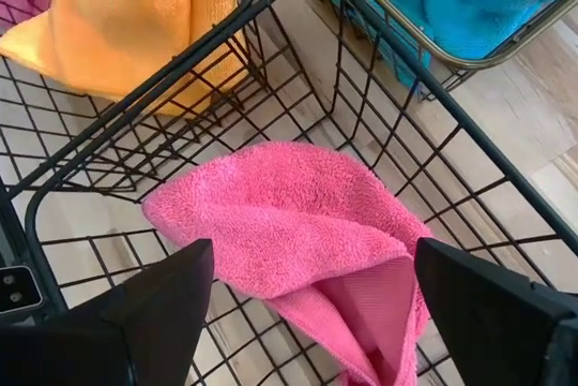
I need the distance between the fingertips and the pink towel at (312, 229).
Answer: Roughly 11.1 cm.
